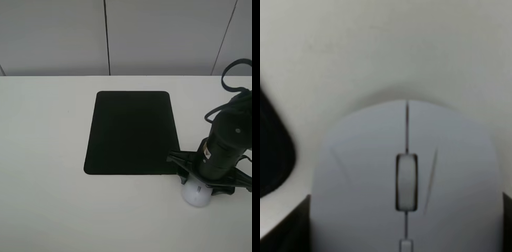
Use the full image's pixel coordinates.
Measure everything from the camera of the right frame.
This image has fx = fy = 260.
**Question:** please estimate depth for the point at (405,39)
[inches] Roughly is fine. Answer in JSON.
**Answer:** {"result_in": 4}

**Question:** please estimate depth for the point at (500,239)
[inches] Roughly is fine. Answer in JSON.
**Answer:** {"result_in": 3}

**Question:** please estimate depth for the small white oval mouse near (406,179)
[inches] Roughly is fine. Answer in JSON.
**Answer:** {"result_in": 3}

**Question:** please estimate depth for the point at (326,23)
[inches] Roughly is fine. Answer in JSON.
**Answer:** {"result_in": 4}

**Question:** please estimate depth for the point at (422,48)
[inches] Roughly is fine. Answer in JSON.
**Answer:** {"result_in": 4}

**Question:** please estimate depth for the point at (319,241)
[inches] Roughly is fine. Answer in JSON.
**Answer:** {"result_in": 3}

